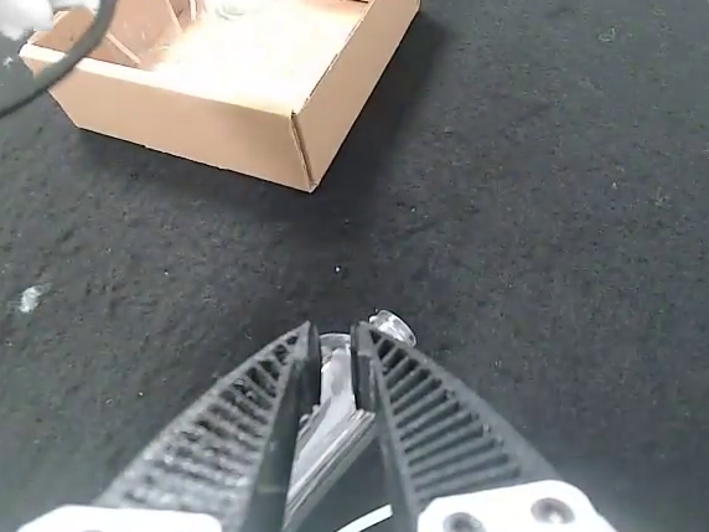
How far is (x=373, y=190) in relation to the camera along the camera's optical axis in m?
0.255

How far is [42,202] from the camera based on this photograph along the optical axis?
0.279 metres

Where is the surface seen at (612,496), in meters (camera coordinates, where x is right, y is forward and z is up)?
(0.084, 0.179, -0.075)

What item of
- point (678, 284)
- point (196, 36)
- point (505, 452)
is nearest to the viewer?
point (505, 452)

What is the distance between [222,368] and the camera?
22.0 centimetres

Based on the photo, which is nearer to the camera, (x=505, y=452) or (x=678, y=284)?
(x=505, y=452)

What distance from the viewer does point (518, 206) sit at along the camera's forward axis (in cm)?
24.0

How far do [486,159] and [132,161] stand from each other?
174 mm

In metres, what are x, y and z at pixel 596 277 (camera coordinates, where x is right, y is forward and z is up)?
(0.096, 0.218, -0.004)

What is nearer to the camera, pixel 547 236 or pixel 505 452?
pixel 505 452

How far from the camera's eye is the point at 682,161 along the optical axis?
0.240 metres

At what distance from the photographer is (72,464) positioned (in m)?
0.210

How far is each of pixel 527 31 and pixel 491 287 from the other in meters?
0.157

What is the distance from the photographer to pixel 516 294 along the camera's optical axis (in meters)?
0.219

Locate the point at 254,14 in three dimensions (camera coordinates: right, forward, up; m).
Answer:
(-0.058, 0.331, 0.148)

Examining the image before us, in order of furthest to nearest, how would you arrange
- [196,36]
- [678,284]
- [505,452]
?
[196,36]
[678,284]
[505,452]

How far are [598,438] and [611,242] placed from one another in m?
0.081

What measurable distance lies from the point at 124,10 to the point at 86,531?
293mm

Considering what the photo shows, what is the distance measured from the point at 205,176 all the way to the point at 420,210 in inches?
4.19

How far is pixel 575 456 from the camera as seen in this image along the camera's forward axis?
187mm

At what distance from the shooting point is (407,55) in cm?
29.8

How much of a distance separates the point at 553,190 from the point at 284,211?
0.120 metres
